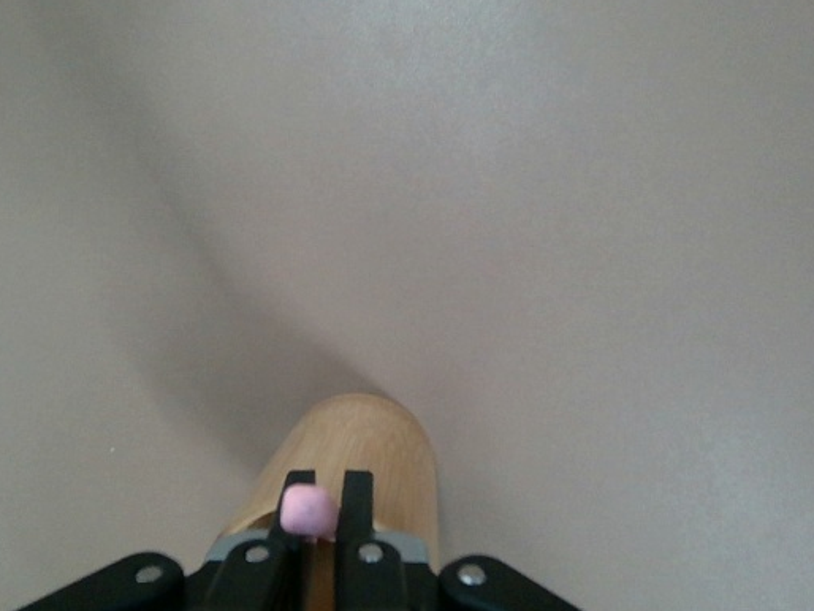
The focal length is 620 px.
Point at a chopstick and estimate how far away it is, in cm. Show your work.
Position in the image: (309, 507)
Edge pixels: (279, 512), (336, 512)
Size in pixels = 336 - 279 = 57 px
Real size ≈ 1.3 cm
Distance from the camera = focal length × real size / size in pixels = 620 × 1.3 / 57 = 14.1 cm
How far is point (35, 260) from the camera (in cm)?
32.2
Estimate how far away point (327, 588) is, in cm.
19.3
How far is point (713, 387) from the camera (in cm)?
30.0
